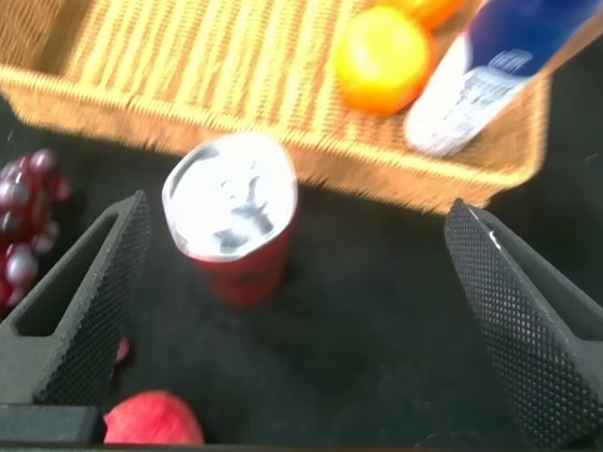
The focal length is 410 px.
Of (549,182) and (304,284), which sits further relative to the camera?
(549,182)

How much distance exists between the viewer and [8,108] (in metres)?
0.325

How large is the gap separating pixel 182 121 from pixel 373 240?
6.40 inches

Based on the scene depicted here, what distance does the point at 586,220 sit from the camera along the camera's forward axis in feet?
1.080

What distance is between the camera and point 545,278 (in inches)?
3.72

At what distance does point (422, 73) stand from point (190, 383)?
0.896 feet

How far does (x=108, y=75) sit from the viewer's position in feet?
1.093

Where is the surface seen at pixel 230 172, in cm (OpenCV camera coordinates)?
(-3.0, -2.2, 16.7)

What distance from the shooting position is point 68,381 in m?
0.071

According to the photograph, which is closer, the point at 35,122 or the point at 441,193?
the point at 441,193

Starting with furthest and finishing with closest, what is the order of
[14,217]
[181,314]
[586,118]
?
[586,118] > [181,314] > [14,217]

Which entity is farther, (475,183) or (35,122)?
(35,122)

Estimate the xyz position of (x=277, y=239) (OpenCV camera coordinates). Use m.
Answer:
(-0.010, 0.005, 0.167)

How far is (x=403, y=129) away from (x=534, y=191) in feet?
0.369

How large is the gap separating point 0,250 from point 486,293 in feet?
0.903

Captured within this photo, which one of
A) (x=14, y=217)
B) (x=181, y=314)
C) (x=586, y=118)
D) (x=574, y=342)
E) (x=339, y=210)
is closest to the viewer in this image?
(x=574, y=342)

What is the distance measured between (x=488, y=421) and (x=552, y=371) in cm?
23.8

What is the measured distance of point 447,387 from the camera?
0.939 feet

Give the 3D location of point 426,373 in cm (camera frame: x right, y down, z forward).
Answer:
(8.6, 10.2, 28.8)

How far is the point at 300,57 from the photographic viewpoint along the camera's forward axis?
35.1 centimetres

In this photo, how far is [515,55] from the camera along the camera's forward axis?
22.0cm

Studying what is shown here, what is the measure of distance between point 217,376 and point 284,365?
4.7 cm

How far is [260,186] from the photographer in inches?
6.56
